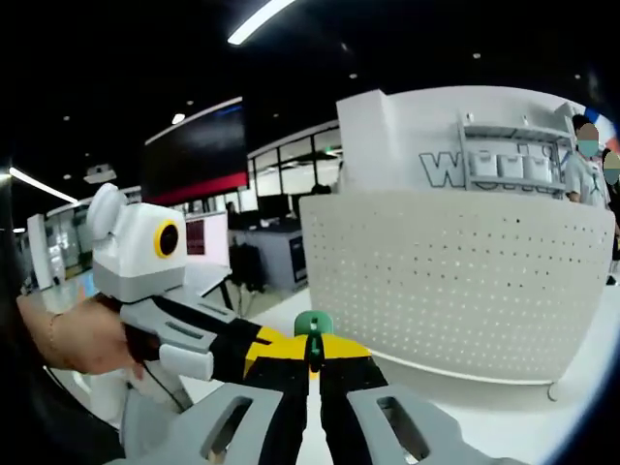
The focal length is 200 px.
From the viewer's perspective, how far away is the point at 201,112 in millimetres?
577

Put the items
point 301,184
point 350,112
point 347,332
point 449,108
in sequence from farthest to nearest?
1. point 301,184
2. point 350,112
3. point 449,108
4. point 347,332

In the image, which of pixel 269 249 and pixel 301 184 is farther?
pixel 301 184

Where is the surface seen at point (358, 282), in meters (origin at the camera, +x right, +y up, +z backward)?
(0.094, -0.089, -0.416)

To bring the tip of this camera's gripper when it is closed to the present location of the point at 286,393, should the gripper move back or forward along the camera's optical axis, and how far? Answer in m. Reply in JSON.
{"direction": "back", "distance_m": 0.074}

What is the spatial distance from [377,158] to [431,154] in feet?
2.46

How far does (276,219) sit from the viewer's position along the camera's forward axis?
3.09 meters

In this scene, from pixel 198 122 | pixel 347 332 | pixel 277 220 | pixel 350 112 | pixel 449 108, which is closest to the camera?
pixel 347 332

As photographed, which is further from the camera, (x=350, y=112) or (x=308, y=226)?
(x=350, y=112)

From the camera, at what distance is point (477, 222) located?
23.9 cm

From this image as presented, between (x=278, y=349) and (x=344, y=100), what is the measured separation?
325.5 cm

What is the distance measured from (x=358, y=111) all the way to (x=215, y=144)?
2542 millimetres

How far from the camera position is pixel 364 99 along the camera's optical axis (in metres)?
2.32

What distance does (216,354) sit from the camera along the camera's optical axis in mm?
91

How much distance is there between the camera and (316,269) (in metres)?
0.49

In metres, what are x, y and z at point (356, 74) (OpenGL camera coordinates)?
(0.505, 1.989, -1.831)

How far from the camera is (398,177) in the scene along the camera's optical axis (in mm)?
2480

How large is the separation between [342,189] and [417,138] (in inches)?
51.30

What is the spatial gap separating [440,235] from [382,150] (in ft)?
8.22

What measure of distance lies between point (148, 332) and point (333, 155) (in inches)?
157.50

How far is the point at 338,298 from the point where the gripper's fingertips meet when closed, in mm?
350

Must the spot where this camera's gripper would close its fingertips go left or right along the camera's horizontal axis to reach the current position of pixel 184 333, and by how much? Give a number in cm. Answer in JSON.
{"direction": "left", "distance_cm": 8.7}

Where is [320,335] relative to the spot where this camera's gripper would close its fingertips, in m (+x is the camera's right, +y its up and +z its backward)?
(-0.007, -0.004, 0.009)

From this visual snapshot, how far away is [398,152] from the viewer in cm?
243.6

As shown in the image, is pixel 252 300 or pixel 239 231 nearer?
pixel 252 300

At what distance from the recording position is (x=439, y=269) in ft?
0.97

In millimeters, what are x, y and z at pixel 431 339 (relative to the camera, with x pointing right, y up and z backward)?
(233, -197, -323)
